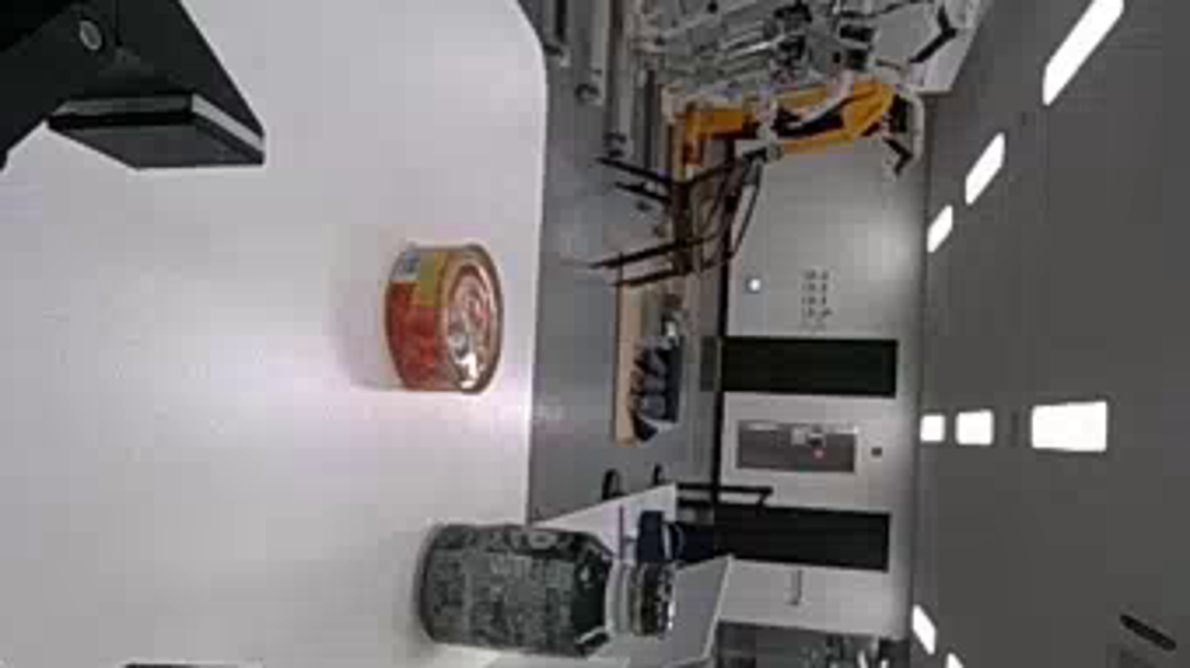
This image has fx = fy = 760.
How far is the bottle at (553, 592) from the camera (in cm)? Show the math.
Physical size ≈ 13.3 cm
Endpoints: (420, 577), (670, 606)
Apparent size = √((670 - 420)² + (606 - 577)²) = 252 px
Distance from the camera = focal length · physical size / apparent size = 760 · 13.3 / 252 = 40.1 cm
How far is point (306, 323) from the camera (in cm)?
30.0
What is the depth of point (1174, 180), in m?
3.556
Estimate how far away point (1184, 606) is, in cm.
324.9
